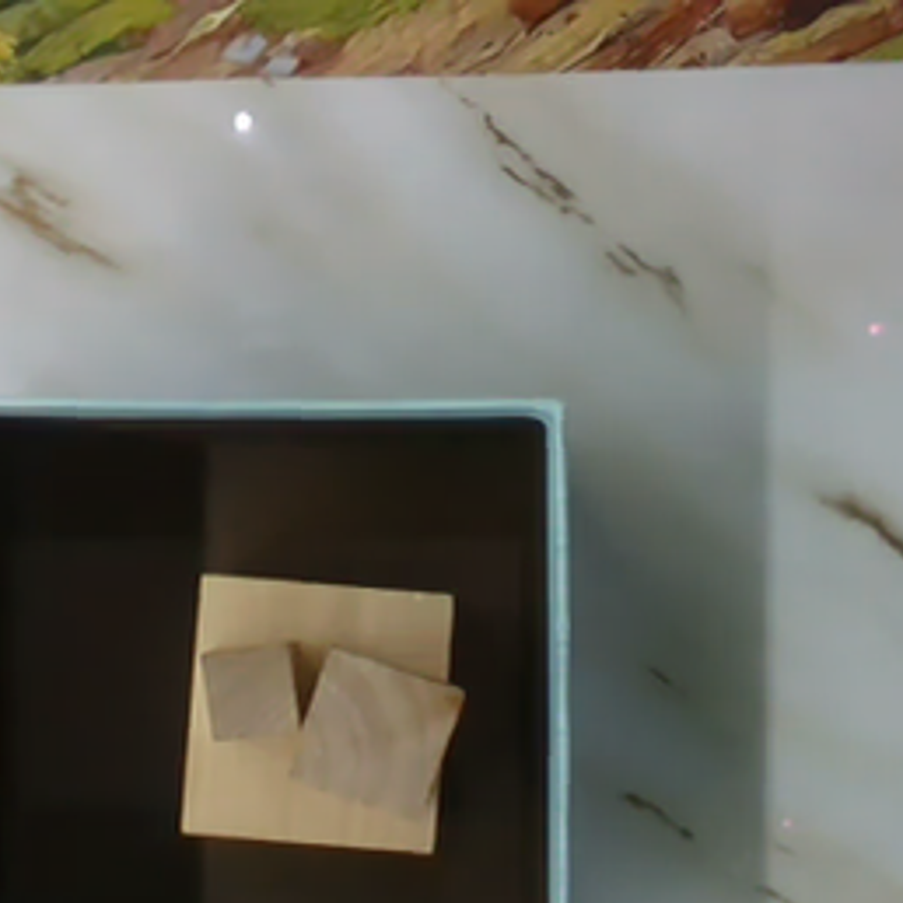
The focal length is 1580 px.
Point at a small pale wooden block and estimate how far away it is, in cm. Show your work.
Position in the image: (243, 670)
Opposite edges: (206, 698), (297, 688)
Apparent span = sqrt((297 - 206)^2 + (698 - 688)^2) = 92 px
True span ≈ 2.0 cm
Depth = focal length * true span / apparent span = 1580 * 2.0 / 92 = 34.3 cm
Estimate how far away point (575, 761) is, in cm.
42.2
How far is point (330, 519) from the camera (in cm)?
42.0
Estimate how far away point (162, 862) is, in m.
0.418
